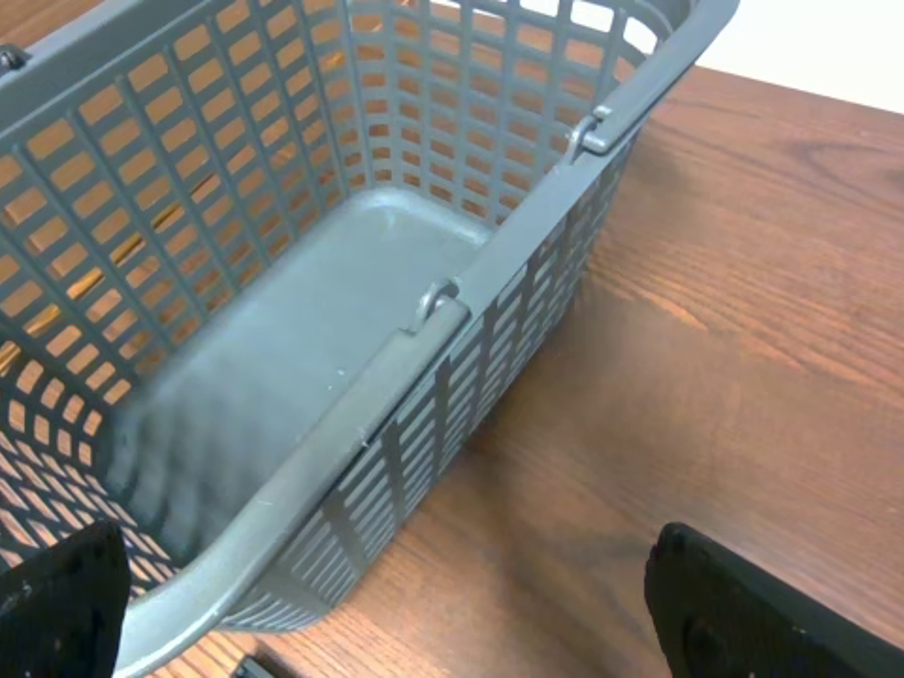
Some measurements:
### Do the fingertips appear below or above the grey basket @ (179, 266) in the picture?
below

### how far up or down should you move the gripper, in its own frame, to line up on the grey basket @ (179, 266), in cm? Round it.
8 down

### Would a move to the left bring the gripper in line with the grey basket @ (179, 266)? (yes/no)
yes

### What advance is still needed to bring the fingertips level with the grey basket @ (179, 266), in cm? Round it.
36

